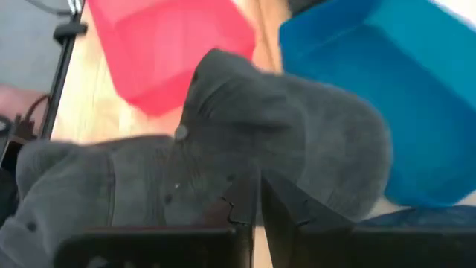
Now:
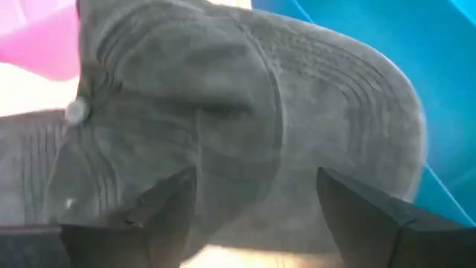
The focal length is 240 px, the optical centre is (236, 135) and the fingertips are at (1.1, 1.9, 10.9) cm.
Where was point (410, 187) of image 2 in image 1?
[384, 176]
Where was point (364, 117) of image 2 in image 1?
[355, 135]
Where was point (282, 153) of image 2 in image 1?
[306, 155]
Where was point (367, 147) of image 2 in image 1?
[357, 151]
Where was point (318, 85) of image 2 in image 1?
[326, 117]
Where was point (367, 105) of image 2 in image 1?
[356, 128]
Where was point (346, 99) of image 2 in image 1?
[343, 124]
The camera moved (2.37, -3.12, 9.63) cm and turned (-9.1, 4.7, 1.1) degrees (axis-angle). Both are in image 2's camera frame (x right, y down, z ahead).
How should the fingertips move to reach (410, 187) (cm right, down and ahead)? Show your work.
Same point in image 1: (384, 176)
Lens distortion: small
Without the rotation = (384, 176) rotated by (9.1, -4.7, -1.1) degrees = (357, 134)
Shift in x = 357 - 410 = -53 px
Pixels from centre = 357 - 236 = 121 px
Depth = (focal length * move right - pixels from centre * move ahead) / shift = (240 * 2.37 - 121 * 9.63) / (-53) = (568.8 - 1165.23) / (-53) = -596.43 / (-53) = 11.3 cm
Right of the camera = (x - centre x) * depth / focal length = (410 - 236) * 11.3 / 240 = 8.2 cm
Down from the camera = (y - centre y) * depth / focal length = (187 - 135) * 11.3 / 240 = 2.4 cm
From the fingertips = (right, down, depth) - fingertips = (8.2, 2.4, 11.3) - (1.1, 1.9, 10.9) = (7.1, 0.5, 0.4) cm
Between the fingers? no
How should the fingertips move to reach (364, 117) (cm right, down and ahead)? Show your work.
Same point in image 1: (355, 135)
Lens distortion: small
Without the rotation = (355, 135) rotated by (9.1, -4.7, -1.1) degrees = (332, 95)
Shift in x = 332 - 364 = -32 px
Pixels from centre = 332 - 236 = 96 px
Depth = (focal length * move right - pixels from centre * move ahead) / shift = (240 * 2.37 - 96 * 9.63) / (-32) = (568.8 - 924.48) / (-32) = -355.68 / (-32) = 11.1 cm
Right of the camera = (x - centre x) * depth / focal length = (364 - 236) * 11.1 / 240 = 5.9 cm
Down from the camera = (y - centre y) * depth / focal length = (117 - 135) * 11.1 / 240 = -0.8 cm
From the fingertips = (right, down, depth) - fingertips = (5.9, -0.8, 11.1) - (1.1, 1.9, 10.9) = (4.8, -2.7, 0.2) cm
Between the fingers? no
